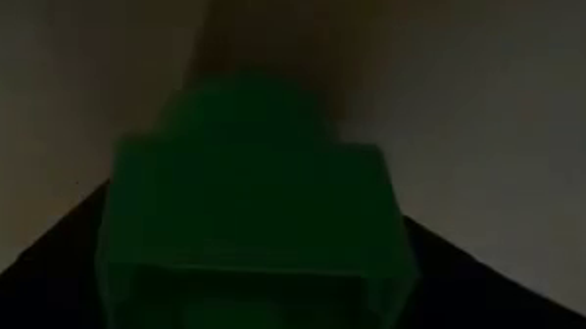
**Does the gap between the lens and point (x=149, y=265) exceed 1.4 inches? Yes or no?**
yes

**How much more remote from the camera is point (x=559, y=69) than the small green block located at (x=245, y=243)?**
Just about 1.5 inches.

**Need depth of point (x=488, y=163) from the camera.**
About 4.9 inches from the camera.

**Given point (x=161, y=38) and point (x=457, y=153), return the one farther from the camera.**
That's point (x=457, y=153).

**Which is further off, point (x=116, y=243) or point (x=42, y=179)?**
The farther one is point (x=42, y=179).

